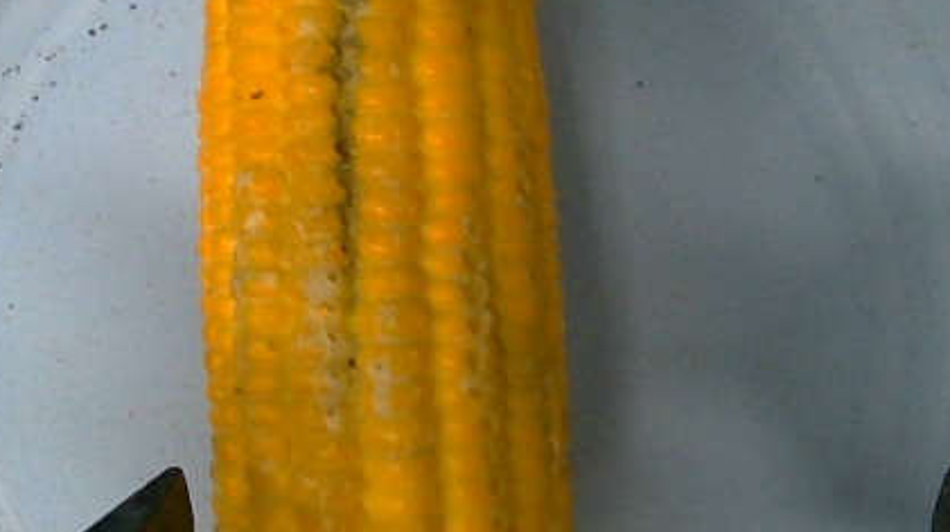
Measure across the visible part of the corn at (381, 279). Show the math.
Actual size ≈ 4.2 cm
Edge pixels: (205, 288), (559, 270)
Apparent size = √((559 - 205)² + (288 - 270)²) = 354 px
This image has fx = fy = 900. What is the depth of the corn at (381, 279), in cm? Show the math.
Depth = focal length × actual size / apparent size = 900 × 4.2 / 354 = 10.7 cm
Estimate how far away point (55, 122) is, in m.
0.145
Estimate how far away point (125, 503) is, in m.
0.092
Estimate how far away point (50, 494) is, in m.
0.148
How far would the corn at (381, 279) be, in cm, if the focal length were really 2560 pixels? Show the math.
Depth = focal length × actual size / apparent size = 2560 × 4.2 / 354 = 30.4 cm
